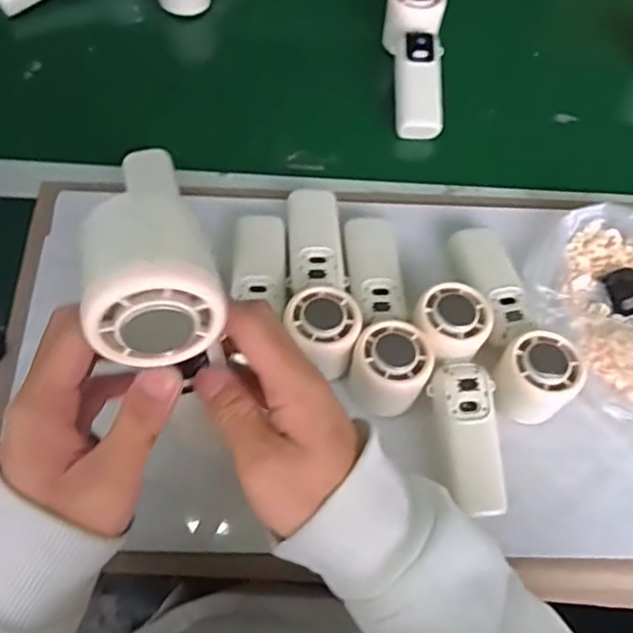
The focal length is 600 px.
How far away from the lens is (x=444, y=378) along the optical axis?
1.431 feet

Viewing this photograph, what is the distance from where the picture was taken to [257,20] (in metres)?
0.691

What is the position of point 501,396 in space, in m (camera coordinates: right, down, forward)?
(0.137, 0.059, 0.446)

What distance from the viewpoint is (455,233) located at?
520 mm

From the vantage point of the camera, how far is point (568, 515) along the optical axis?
0.443 metres

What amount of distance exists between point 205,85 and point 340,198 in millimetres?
274

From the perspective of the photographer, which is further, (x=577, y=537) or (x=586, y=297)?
(x=586, y=297)

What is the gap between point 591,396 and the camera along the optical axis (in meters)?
0.471

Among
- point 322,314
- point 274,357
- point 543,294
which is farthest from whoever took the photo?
point 543,294

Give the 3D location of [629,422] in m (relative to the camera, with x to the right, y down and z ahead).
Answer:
(0.244, 0.083, 0.474)

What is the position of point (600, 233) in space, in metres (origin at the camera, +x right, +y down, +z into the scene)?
(0.252, -0.073, 0.540)

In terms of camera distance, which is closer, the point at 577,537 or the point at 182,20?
the point at 577,537

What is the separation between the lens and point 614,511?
0.447 m

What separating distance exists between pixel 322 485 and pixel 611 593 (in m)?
0.325

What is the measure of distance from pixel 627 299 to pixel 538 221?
99 mm

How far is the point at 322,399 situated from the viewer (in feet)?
0.896

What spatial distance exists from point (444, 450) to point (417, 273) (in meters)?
0.144

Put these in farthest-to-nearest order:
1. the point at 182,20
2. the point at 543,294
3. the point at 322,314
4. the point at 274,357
1. the point at 182,20
2. the point at 543,294
3. the point at 322,314
4. the point at 274,357

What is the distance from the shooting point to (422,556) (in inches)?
10.67

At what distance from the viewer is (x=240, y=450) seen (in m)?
0.267

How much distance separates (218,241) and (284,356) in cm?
24.2

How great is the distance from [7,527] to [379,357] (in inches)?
9.99

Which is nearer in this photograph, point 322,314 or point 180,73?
point 322,314
